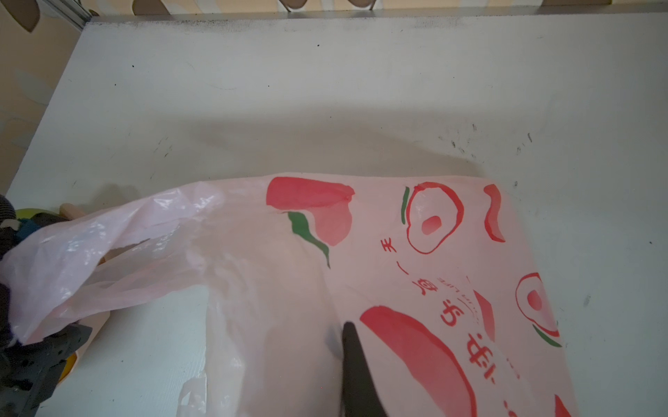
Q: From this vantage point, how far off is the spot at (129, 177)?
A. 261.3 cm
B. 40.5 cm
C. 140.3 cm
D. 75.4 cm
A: B
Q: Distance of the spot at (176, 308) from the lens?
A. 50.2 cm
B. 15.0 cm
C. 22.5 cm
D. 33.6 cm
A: D
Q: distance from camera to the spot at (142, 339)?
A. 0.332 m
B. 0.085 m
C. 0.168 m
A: A
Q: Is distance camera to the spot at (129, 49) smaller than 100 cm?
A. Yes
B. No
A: A
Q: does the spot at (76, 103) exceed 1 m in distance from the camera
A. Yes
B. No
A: B
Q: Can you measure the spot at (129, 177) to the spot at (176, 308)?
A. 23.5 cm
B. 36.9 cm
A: A
